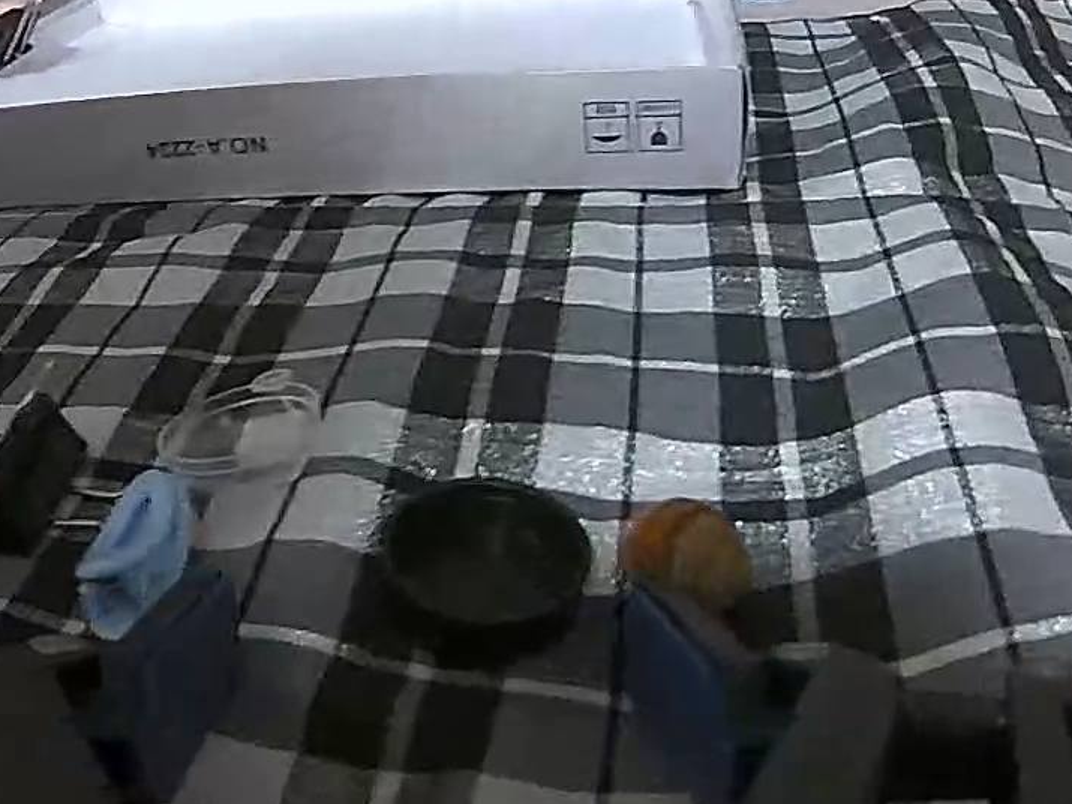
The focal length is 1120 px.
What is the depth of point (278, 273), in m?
0.28
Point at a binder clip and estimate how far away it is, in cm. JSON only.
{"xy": [29, 482], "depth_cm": 20.0}
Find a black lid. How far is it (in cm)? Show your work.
Location: (486, 564)
Edge pixels: (380, 559), (592, 559)
Size in the image = 592 − 380 = 212 px
Real size ≈ 3.4 cm
Depth = focal length × real size / size in the image = 1120 × 3.4 / 212 = 18.0 cm
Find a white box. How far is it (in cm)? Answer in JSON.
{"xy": [299, 144], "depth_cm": 31.0}
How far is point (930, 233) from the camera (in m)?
0.25
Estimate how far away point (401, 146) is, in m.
0.31
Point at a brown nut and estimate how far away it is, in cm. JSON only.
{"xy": [688, 549], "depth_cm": 16.8}
